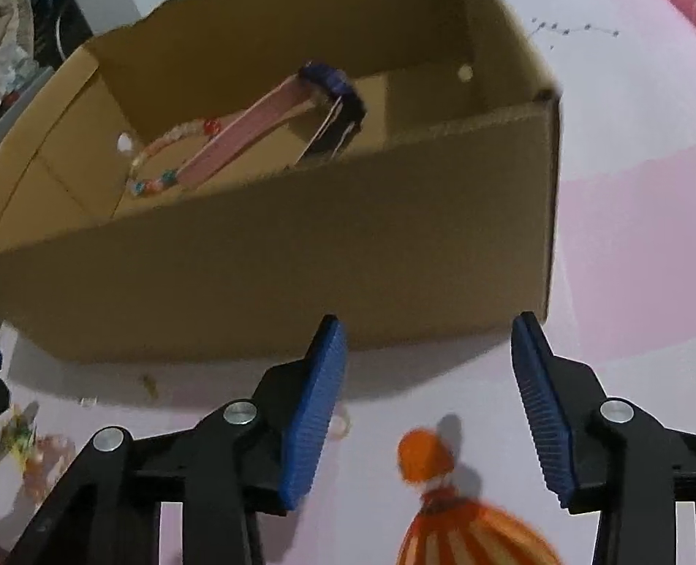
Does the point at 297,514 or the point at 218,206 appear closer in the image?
the point at 218,206

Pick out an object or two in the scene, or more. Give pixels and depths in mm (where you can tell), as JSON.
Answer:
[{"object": "pink strap", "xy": [250, 131], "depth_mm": 296}, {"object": "bead necklace", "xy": [159, 168]}]

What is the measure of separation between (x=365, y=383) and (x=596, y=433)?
0.414 ft

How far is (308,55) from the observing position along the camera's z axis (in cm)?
29.3

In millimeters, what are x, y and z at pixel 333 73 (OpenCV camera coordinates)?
(-12, -122, 245)

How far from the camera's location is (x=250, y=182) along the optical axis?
0.102 m

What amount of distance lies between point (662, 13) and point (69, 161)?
458 mm

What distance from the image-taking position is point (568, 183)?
0.199 m

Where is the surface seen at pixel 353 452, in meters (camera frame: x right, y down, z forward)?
(0.000, 0.069, 0.175)

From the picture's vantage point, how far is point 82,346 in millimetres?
221

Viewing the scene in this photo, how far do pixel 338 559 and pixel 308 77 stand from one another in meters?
0.256

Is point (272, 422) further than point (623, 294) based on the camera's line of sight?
No

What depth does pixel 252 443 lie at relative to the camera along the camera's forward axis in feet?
0.258

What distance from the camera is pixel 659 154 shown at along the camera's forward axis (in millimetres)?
179

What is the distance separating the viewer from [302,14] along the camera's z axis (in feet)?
0.873

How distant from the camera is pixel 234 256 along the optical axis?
12.8 cm

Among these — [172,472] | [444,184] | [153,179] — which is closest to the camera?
[172,472]

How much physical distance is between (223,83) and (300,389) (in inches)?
11.66
